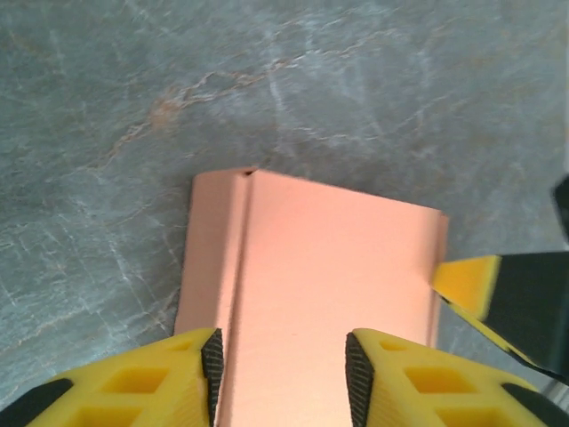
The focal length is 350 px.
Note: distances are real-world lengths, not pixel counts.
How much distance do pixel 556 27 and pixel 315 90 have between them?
427 millimetres

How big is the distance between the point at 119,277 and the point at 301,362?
0.278 ft

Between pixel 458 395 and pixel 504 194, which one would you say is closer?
pixel 458 395

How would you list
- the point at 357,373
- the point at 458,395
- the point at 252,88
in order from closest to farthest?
the point at 458,395 → the point at 357,373 → the point at 252,88

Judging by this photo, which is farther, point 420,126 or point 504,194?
point 504,194

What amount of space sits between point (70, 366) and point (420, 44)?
296mm

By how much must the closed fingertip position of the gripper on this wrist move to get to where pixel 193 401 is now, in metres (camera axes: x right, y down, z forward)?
(-0.018, 0.002, -0.026)

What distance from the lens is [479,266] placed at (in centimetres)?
18.6

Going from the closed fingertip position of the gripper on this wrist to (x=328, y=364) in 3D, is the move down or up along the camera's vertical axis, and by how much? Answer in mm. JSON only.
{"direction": "down", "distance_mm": 34}

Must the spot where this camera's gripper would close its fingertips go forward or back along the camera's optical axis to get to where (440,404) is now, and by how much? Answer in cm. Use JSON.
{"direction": "back", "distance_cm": 3.6}

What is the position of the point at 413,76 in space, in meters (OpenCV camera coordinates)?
(0.100, -0.103, 0.260)

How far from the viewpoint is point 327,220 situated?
0.16 m

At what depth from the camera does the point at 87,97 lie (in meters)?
0.13

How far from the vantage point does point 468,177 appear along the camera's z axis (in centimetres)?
31.8

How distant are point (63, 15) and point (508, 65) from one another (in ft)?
1.31

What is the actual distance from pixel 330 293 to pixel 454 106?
0.23 meters

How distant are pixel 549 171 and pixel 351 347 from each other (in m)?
0.50

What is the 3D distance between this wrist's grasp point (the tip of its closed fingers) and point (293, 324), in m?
0.05

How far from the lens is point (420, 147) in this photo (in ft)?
0.88

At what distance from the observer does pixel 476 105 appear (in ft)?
1.05

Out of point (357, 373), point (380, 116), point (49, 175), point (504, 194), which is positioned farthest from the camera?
point (504, 194)

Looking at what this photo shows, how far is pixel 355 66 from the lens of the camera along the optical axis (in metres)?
0.22

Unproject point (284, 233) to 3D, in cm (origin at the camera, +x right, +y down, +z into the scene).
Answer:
(0.2, 0.8, 14.1)

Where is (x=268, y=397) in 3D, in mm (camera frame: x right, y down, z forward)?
(-5, 73, 139)

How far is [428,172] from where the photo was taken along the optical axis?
0.910 ft

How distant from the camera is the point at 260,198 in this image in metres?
0.13
